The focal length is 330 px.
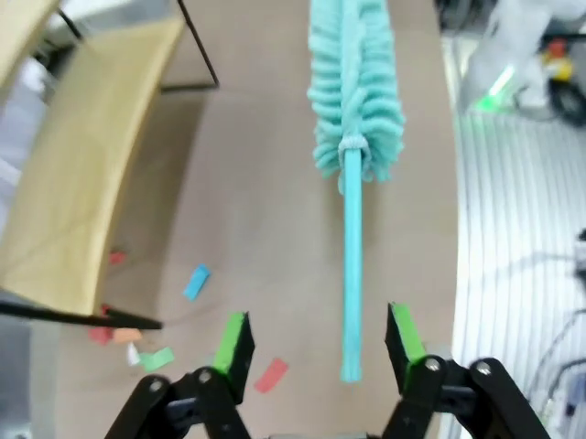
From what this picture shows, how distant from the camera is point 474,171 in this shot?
1.970ft

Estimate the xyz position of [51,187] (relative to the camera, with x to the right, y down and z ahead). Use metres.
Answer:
(-0.296, -0.046, 0.323)

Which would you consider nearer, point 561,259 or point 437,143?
point 437,143

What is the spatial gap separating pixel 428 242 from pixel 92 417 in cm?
57.1

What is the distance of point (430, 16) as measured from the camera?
55.0 cm

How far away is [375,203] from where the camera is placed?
0.450m

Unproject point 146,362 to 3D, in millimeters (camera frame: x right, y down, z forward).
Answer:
(-212, 194, 410)

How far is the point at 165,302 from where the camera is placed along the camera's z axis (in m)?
0.436

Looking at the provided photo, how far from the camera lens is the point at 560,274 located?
519 mm

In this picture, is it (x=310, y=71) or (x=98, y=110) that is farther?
(x=310, y=71)

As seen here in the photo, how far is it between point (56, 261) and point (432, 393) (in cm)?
36.8

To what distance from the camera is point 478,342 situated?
50.7 cm

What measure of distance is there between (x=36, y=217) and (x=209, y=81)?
0.369m

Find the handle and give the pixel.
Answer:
(352, 274)

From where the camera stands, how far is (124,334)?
0.424m

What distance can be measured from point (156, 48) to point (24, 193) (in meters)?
0.258

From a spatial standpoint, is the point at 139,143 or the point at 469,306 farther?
the point at 469,306

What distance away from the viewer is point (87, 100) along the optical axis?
0.355 m
